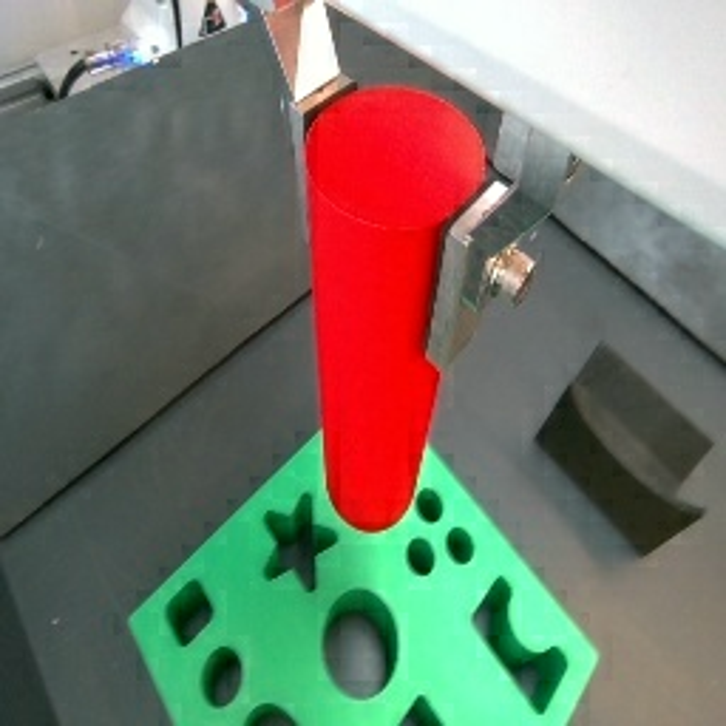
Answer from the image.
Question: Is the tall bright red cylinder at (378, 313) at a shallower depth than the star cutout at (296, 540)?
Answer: yes

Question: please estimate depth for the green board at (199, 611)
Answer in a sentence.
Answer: The camera is 33.5 centimetres from the green board at (199, 611).

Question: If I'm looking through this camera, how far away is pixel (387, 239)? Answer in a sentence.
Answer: The depth is 11.4 centimetres.

